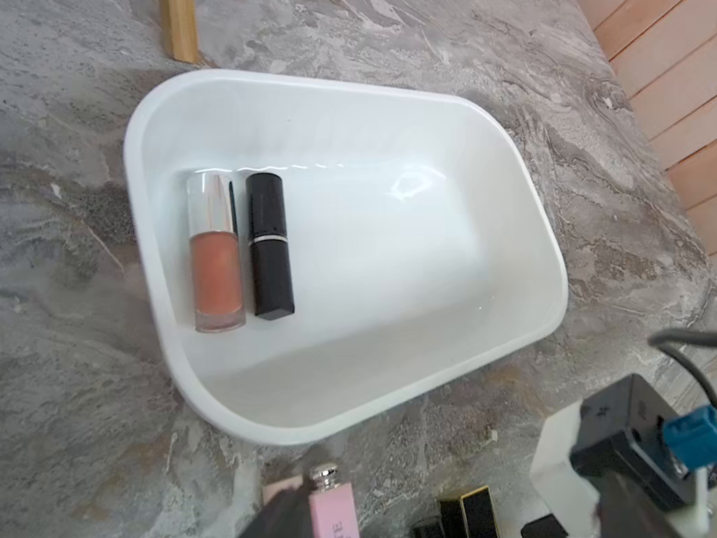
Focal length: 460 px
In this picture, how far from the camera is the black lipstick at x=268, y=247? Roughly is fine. Maybe 25cm.
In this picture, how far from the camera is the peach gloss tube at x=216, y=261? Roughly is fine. Maybe 24cm.
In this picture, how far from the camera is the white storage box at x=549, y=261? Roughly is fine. Maybe 29cm.
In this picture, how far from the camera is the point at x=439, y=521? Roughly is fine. Maybe 25cm.
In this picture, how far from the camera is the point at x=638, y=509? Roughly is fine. Maybe 7cm.
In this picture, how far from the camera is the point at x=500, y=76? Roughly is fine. Maybe 45cm.
